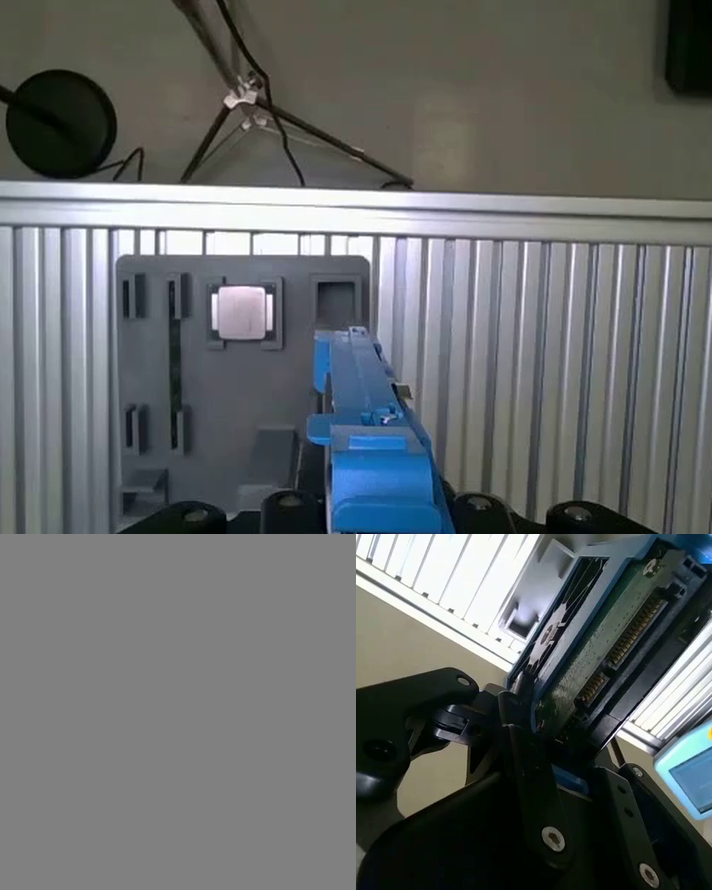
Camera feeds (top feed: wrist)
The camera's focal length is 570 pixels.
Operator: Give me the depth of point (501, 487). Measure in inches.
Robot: 18.7 in
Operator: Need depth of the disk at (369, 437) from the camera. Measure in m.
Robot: 0.118 m
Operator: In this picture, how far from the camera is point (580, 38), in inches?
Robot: 51.8 in
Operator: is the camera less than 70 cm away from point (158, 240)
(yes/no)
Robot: yes
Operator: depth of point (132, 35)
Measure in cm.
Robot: 124.1 cm
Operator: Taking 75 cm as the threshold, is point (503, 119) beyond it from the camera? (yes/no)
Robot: yes
